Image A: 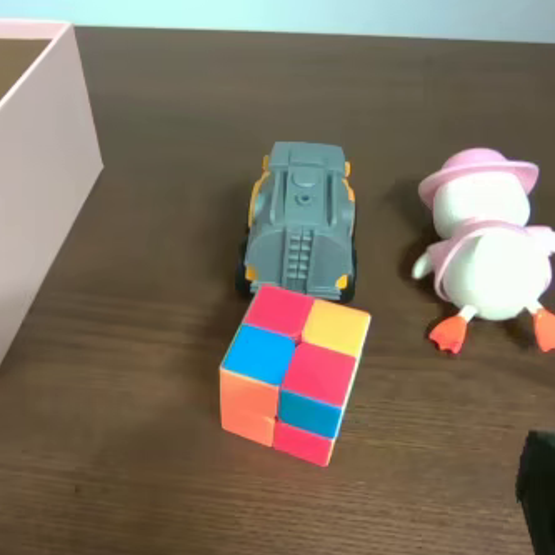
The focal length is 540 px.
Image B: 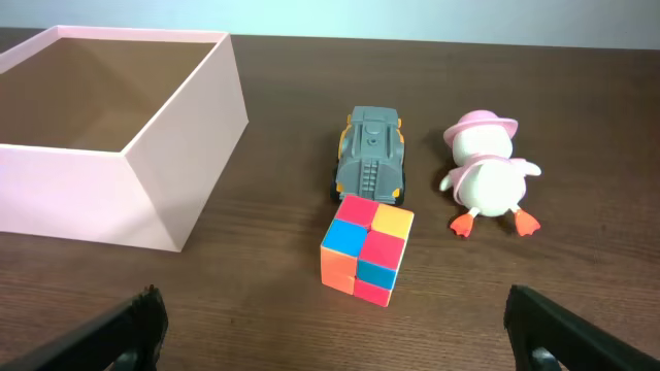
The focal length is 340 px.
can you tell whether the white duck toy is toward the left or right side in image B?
Right
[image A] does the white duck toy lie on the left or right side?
Right
